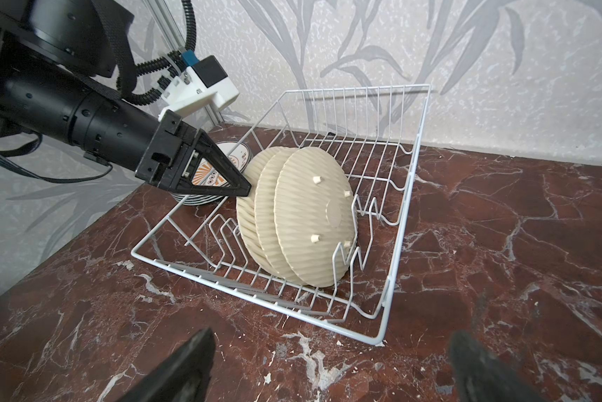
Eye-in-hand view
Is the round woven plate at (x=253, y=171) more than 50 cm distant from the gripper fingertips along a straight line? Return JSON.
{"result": false}
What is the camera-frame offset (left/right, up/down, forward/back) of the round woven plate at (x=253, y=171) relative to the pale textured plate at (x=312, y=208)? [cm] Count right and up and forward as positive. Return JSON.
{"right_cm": -7.3, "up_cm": 4.2, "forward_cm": -0.1}
